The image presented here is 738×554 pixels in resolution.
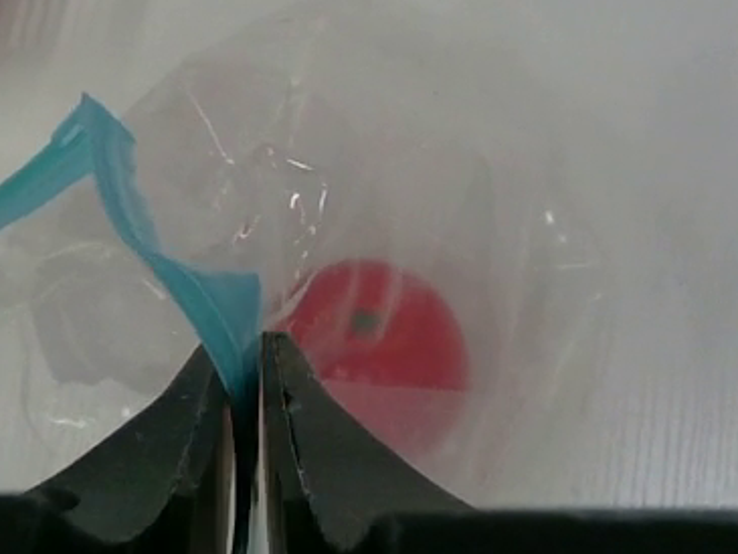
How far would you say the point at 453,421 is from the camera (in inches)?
13.19

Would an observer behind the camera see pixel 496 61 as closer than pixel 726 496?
No

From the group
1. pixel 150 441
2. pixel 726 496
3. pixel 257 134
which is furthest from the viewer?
pixel 257 134

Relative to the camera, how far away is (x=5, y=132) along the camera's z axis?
0.392 metres

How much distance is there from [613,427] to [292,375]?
238 millimetres

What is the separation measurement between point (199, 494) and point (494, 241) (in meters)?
0.280

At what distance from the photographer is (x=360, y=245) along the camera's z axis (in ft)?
1.161

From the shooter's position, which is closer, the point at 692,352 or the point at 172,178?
the point at 692,352

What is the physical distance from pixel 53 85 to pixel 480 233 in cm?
23.0

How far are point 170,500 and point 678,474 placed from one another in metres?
0.288

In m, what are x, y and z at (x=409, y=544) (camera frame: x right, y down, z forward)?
(0.002, 0.011, 0.035)

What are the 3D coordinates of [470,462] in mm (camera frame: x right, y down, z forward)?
(40, 75, 332)

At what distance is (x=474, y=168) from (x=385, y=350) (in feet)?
0.291

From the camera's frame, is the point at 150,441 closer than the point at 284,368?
Yes

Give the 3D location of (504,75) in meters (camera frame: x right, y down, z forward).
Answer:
(0.060, -0.090, 0.361)

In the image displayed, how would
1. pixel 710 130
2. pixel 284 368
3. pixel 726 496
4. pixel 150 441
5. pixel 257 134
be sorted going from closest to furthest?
pixel 150 441 → pixel 284 368 → pixel 726 496 → pixel 710 130 → pixel 257 134

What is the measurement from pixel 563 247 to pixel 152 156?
19.4 centimetres

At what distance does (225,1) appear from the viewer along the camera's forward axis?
38.8 centimetres

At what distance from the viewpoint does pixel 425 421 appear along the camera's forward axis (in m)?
0.336

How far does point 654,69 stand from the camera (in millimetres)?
352

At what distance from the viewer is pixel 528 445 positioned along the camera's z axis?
33.1 cm

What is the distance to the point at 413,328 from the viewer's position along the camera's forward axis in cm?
34.3

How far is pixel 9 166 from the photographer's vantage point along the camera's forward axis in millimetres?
388
